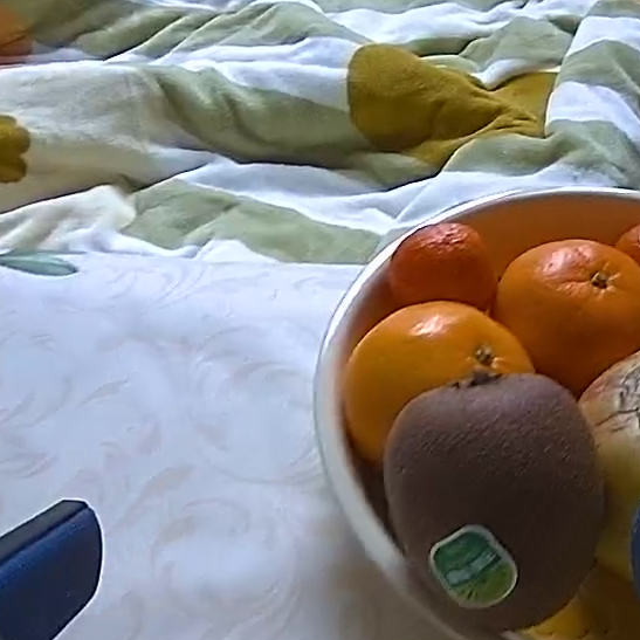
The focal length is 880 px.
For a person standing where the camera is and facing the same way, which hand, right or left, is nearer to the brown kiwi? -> right
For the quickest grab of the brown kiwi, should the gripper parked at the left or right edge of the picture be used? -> right
